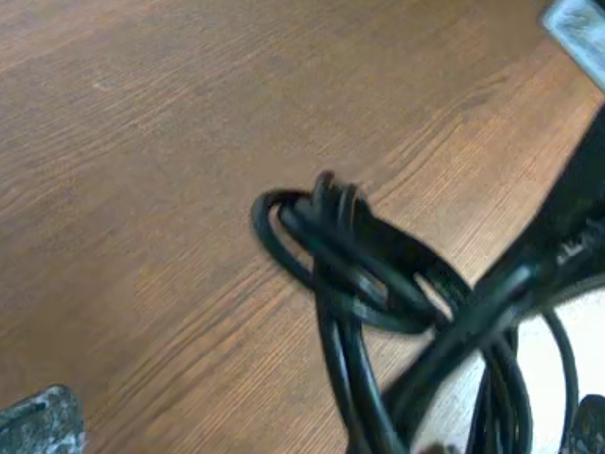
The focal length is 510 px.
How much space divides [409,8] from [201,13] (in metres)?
0.229

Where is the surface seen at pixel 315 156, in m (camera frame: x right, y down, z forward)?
(0.011, -0.058, 0.422)

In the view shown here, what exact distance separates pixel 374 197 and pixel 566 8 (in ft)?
1.035

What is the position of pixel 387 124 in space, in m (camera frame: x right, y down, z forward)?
(0.077, -0.092, 0.461)

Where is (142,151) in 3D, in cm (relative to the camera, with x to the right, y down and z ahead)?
(-11.8, -5.6, 38.9)

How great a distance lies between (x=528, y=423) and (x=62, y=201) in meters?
0.313

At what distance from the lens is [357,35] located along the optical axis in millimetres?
515

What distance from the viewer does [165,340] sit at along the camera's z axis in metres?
0.322

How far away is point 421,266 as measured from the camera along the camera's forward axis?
0.196 metres

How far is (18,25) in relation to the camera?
0.423m

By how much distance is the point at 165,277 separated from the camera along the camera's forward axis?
0.342 meters

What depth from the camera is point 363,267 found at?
0.554ft

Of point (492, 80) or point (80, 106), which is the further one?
point (492, 80)

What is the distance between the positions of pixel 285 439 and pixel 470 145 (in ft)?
1.028

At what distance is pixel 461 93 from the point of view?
50.6cm

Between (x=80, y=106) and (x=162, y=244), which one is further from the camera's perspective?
(x=80, y=106)

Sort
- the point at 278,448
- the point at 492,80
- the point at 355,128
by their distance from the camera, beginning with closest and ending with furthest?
1. the point at 278,448
2. the point at 355,128
3. the point at 492,80

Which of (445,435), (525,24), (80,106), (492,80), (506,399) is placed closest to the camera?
(506,399)

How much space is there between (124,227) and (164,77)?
0.144m

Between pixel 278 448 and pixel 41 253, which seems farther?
pixel 41 253

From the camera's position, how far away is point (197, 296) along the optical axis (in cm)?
34.0

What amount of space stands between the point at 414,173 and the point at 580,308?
0.178 metres

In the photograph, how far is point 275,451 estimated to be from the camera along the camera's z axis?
0.987 feet
